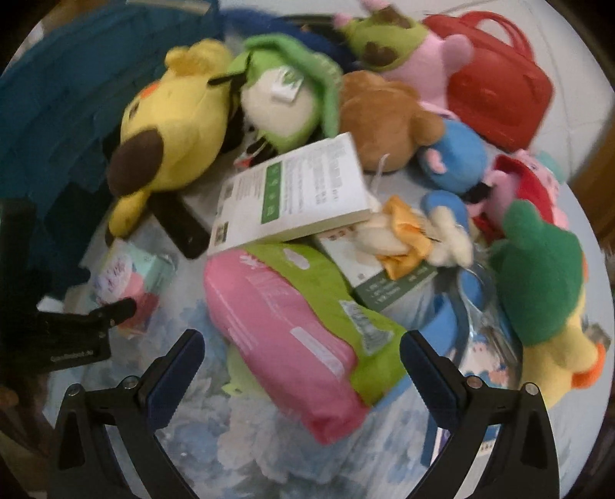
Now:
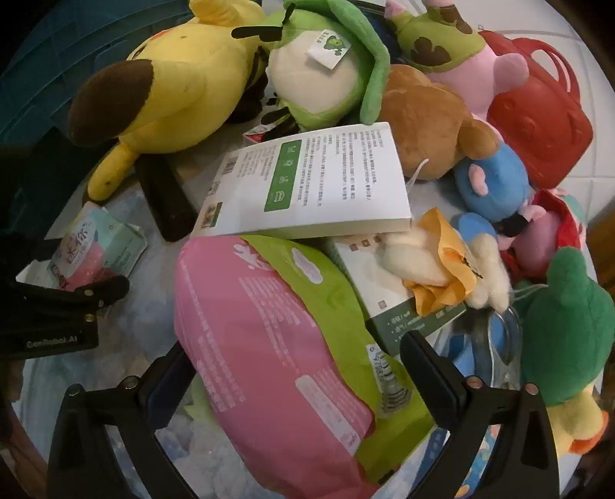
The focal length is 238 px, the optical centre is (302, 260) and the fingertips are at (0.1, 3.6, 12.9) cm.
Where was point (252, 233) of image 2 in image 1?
[254, 242]
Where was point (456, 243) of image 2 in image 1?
[412, 219]
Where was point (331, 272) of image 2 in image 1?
[316, 259]
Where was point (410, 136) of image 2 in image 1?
[368, 138]
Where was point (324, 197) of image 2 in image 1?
[304, 205]
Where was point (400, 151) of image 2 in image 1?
[361, 154]
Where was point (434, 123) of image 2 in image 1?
[386, 122]
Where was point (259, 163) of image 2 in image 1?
[251, 186]
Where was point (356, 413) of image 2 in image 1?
[339, 348]
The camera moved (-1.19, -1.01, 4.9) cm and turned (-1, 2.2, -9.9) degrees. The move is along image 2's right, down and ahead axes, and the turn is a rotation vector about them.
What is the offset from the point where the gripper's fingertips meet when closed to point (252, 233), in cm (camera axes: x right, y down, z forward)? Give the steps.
Match in image 1: (254, 242)
Lens distortion: small
Without the rotation = (254, 242) rotated by (1, -2.2, 9.9) degrees = (249, 229)
Shift in y = 229 - 233 = -4 px, too small to triangulate
Depth ≈ 16.0 cm
Right of the camera ≈ -3.5 cm
Down from the camera ≈ -1.9 cm
Offset = (right, down, depth) - fingertips = (-3.5, -1.9, 16.0) - (0.1, 3.6, 12.9) = (-3.6, -5.5, 3.1) cm
Between the fingers? no
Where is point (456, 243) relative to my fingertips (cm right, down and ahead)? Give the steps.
Match in image 1: (412, 219)
Lens distortion: too large to triangulate
Depth ≈ 12.2 cm
Right of the camera ≈ 9.3 cm
Down from the camera ≈ -1.0 cm
Offset = (right, down, depth) - fingertips = (9.3, -1.0, 12.2) - (0.1, 3.6, 12.9) = (9.2, -4.6, -0.7) cm
Between the fingers? no
